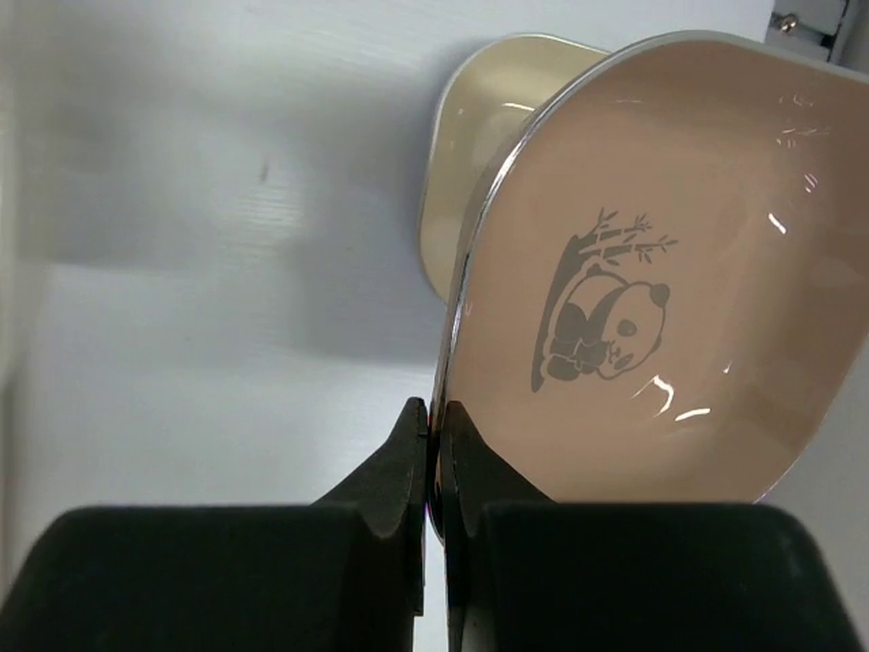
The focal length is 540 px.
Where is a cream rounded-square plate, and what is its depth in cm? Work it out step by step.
Pixel: (508, 78)
Endpoints: (419, 234), (547, 37)
Size in pixels = √((547 − 419)² + (234 − 37)²) = 235 px
Physical size ≈ 11.7 cm
Depth = focal length × physical size / size in pixels = 540 × 11.7 / 235 = 26.9 cm
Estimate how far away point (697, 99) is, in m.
0.150
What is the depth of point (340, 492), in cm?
8.5
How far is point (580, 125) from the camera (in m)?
0.146
